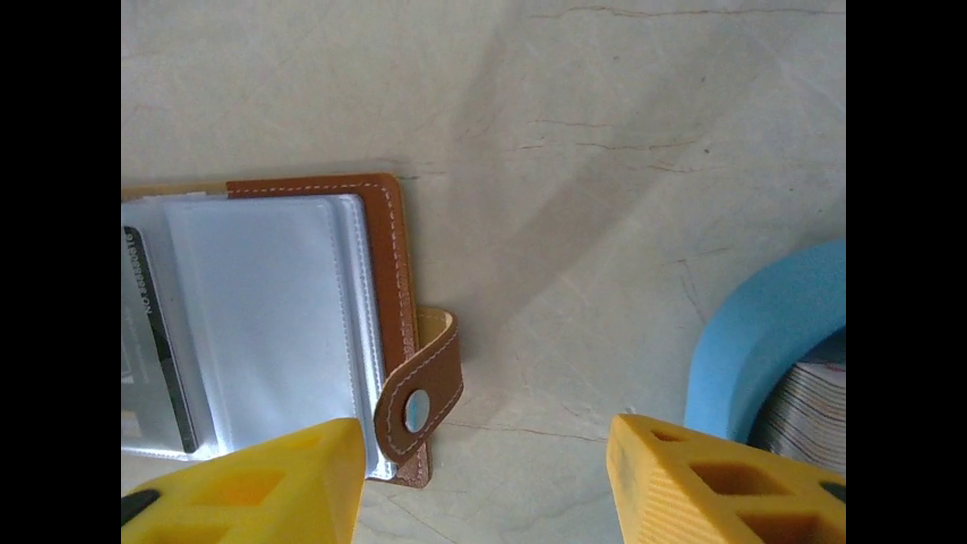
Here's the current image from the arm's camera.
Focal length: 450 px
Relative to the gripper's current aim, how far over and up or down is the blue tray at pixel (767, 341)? Right: 5.4 cm, up: 2.4 cm
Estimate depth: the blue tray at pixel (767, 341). Around 8.4 cm
